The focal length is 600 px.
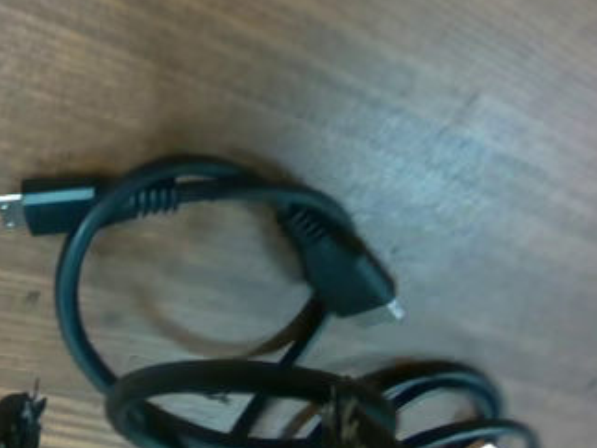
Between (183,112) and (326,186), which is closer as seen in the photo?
(183,112)

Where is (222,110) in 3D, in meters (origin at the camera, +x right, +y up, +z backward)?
(-0.021, 0.031, -0.160)

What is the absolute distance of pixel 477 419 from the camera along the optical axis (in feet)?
0.870

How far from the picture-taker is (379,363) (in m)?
0.231

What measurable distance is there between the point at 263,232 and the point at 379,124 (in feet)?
0.154

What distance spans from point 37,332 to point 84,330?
1.4 centimetres

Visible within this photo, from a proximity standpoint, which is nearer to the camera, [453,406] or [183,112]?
[183,112]

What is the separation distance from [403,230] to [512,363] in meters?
0.096

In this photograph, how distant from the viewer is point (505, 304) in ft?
0.808

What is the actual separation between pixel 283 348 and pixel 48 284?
84mm

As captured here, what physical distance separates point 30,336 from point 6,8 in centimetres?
9.0

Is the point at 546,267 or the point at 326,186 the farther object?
the point at 546,267

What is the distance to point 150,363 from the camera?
0.186 m

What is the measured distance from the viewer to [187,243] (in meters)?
0.173

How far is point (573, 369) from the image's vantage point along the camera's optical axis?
28.6cm

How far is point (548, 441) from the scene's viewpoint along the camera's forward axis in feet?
0.999

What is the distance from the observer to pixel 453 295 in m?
0.231

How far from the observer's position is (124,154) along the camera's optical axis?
0.153 m

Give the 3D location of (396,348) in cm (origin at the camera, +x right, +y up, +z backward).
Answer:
(3.5, -4.6, -23.1)

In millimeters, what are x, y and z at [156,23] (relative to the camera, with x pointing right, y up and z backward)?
(-35, 49, -142)

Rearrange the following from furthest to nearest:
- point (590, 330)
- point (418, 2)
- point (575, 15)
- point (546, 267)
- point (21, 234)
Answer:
point (590, 330)
point (546, 267)
point (575, 15)
point (418, 2)
point (21, 234)

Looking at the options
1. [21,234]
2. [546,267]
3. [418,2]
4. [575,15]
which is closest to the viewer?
[21,234]
